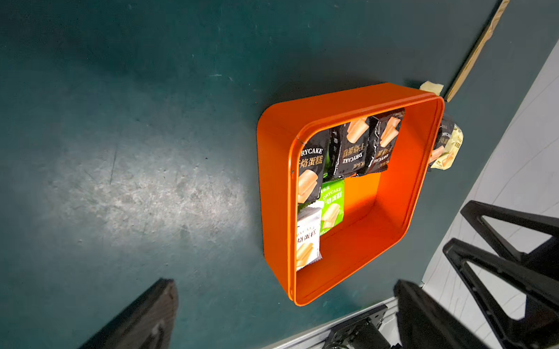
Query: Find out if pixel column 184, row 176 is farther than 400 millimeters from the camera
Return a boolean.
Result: False
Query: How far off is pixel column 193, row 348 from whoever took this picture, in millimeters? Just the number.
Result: 276
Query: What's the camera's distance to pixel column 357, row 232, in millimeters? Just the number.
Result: 320
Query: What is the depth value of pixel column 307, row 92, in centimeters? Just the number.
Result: 20.6
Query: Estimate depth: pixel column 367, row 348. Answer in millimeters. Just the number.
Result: 500
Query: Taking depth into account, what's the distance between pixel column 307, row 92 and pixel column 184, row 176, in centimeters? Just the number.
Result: 12.2
